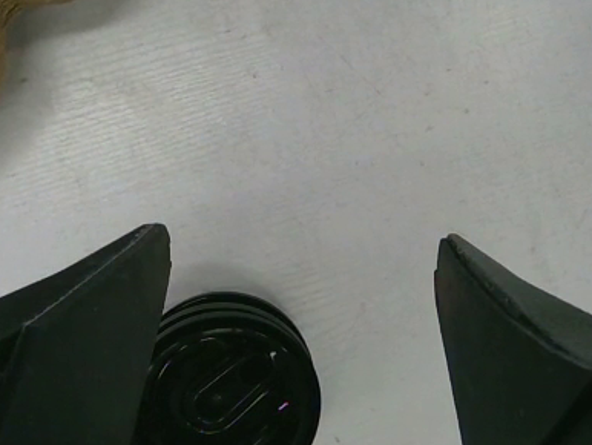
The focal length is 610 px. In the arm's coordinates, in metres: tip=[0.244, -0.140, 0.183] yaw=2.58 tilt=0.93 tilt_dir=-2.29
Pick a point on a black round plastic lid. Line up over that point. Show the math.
Black round plastic lid: at (229, 413)
Going straight down, the gripper lands at: (248, 214)
Gap right in the picture ≈ -0.010 m
Gap up in the picture ≈ -0.090 m
Picture right, in the arm's axes = (cos(yaw), sin(yaw)) = (cos(2.58), sin(2.58)) = (-0.846, 0.533)
Picture up, in the arm's axes = (-sin(yaw), cos(yaw)) = (-0.533, -0.846)
Move = gap right × picture right + gap up × picture up = -0.010 × (-0.846, 0.533) + (-0.090) × (-0.533, -0.846) = (0.056, 0.071) m
Target = tip + move = (0.244, -0.140) + (0.056, 0.071) = (0.300, -0.069) m
Length of the move = √(0.056² + 0.071²) = 0.090 m
Lined up already (within 0.02 m)? 0.090 ≥ 0.02, so no
